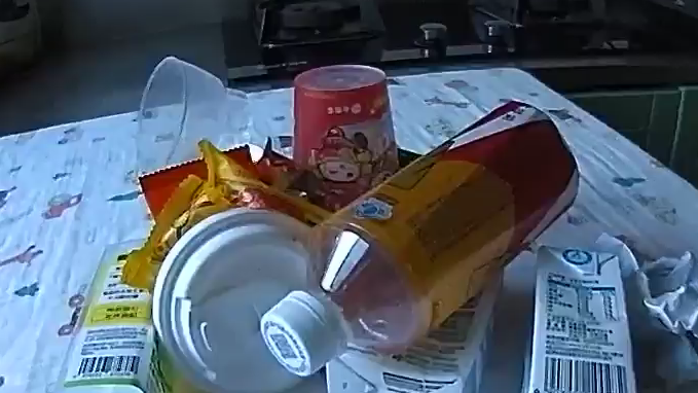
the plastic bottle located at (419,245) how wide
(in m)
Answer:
0.061m
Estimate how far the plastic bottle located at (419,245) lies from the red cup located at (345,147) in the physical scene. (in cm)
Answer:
13.9cm
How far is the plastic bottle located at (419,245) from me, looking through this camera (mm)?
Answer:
247mm
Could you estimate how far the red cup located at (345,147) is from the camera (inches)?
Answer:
14.5in
